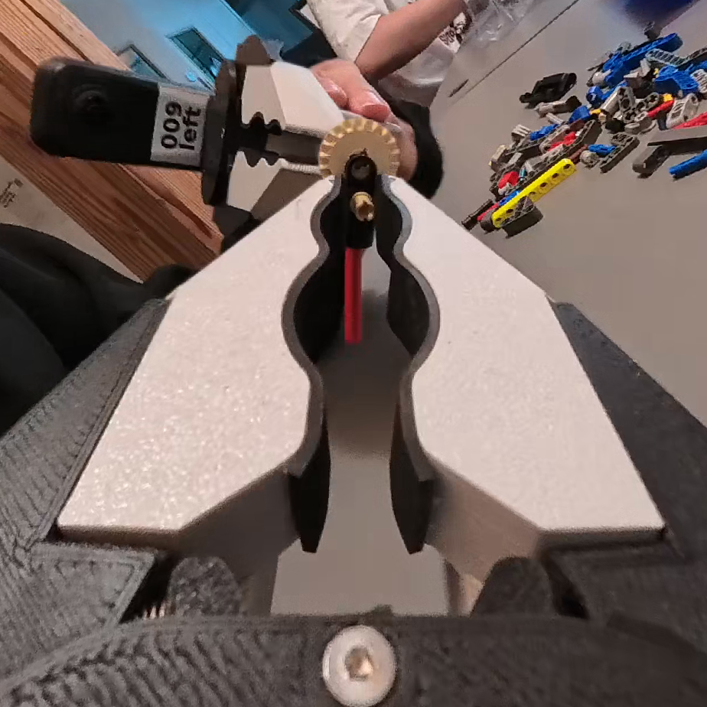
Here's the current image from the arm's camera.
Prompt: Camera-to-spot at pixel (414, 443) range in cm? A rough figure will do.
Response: 8

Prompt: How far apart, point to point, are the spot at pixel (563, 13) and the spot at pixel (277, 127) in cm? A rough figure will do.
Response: 57

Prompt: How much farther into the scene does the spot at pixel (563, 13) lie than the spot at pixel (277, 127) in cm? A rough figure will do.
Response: 41

